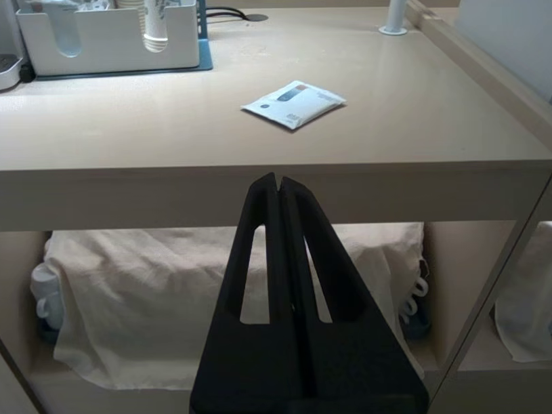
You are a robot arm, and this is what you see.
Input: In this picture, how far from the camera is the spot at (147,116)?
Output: Approximately 622 millimetres.
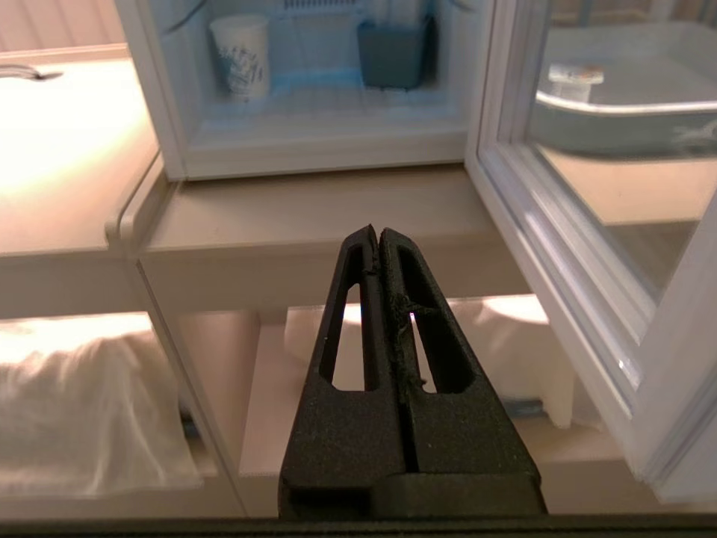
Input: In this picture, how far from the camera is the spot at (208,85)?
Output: Approximately 586 millimetres.
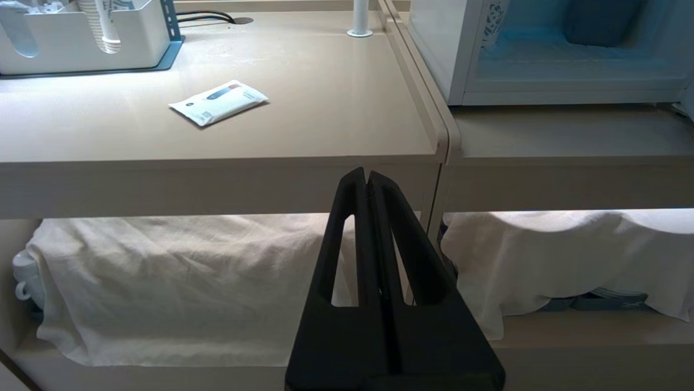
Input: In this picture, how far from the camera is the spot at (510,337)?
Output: Approximately 892 millimetres.
